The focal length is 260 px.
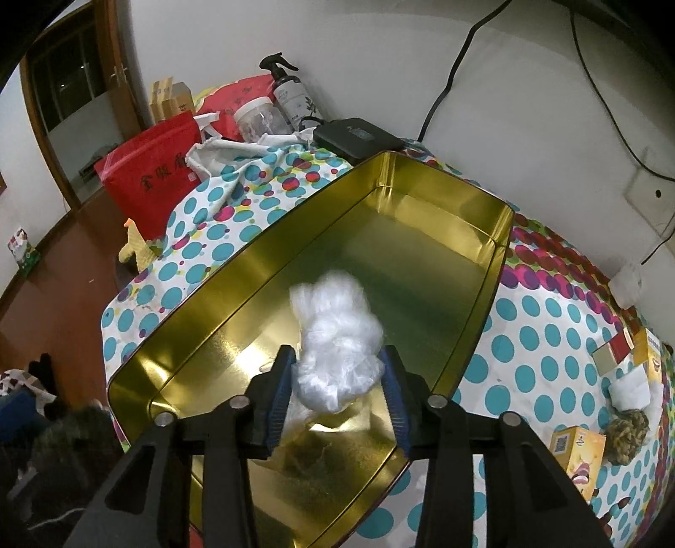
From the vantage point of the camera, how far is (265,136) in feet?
1.10

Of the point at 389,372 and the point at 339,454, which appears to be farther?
the point at 339,454

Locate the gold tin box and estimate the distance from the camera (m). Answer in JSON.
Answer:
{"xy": [422, 261], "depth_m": 0.230}

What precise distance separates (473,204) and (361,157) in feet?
0.54

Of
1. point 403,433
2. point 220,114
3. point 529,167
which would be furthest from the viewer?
point 220,114

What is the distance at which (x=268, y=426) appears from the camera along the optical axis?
0.07 meters

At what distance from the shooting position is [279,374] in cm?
9.3

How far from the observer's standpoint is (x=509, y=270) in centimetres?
22.7

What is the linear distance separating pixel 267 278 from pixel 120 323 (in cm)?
16.7

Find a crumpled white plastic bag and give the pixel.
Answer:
(338, 350)

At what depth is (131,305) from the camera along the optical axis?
20.3 centimetres

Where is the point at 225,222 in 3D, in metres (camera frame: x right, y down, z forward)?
(-0.125, -0.071, 0.266)

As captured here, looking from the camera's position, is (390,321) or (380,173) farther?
(380,173)

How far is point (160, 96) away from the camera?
0.28 meters

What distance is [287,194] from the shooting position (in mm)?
293

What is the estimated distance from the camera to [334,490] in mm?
124

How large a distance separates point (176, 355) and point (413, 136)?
1.376ft

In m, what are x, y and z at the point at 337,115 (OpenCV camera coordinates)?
(0.001, -0.319, 0.410)

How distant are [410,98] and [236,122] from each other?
11.10 inches

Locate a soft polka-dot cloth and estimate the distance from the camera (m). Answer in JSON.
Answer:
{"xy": [527, 328], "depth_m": 0.189}
